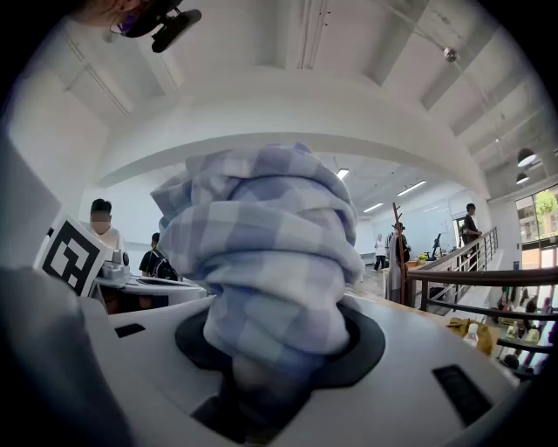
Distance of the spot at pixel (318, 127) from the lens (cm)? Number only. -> 83.8
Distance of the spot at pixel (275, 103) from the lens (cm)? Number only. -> 83.1
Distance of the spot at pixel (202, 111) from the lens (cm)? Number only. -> 77.2
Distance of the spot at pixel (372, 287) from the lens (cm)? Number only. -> 301.4
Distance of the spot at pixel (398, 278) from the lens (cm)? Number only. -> 105.5
